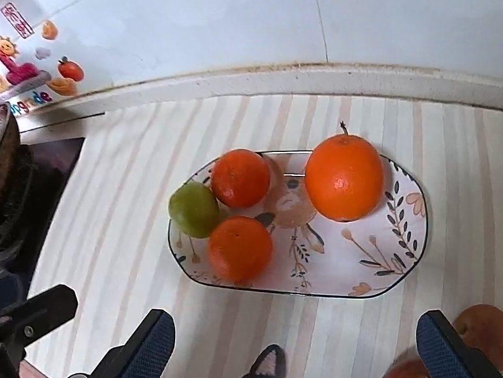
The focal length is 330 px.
Grasp planning: width of the orange at <238, 244>? No need to be exact. -> 6 cm.
From where this photo was taken, how far away is the patterned plate? No need to be exact. -> 33 cm.
